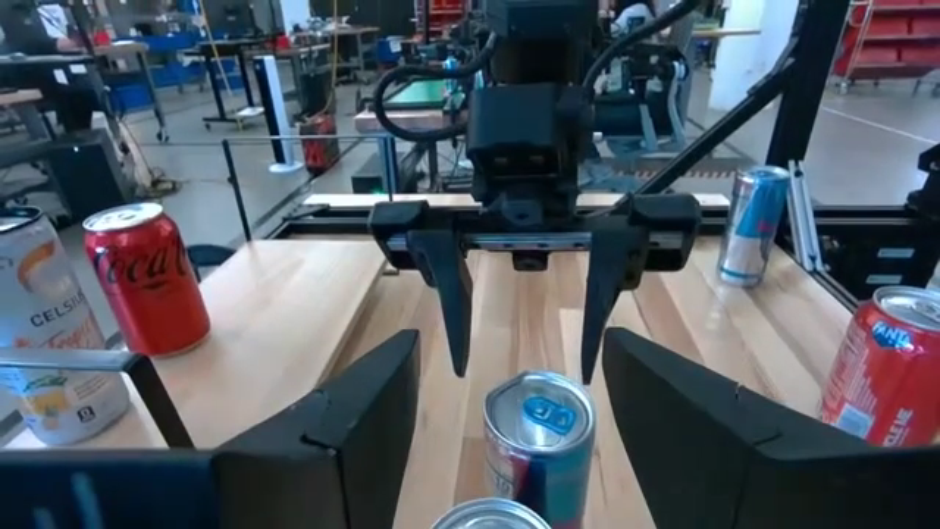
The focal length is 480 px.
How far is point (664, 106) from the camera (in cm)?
189.4
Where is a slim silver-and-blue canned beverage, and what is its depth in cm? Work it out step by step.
Location: (539, 419)
Opposite edges: (486, 450), (592, 450)
Apparent span = 592 - 486 = 106 px
Real span ~ 4.8 cm
Depth = focal length * real span / apparent span = 480 * 4.8 / 106 = 21.7 cm
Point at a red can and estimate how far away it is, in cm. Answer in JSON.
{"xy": [135, 249], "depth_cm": 36.0}
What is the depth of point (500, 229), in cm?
28.0
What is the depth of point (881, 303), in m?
0.31
